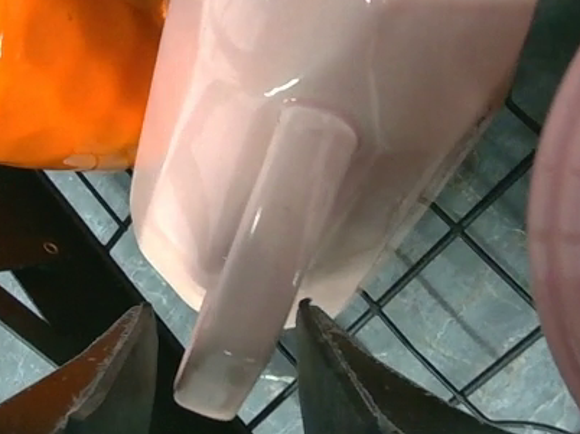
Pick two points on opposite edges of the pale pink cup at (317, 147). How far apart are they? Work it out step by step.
Actual size ≈ 7.2 cm
Opposite edges: (147, 110), (447, 176)
Size in pixels = √((447 − 147)² + (176 − 110)²) = 307 px
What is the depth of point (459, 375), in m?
0.193
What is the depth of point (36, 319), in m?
0.186
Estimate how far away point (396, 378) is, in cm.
9.8
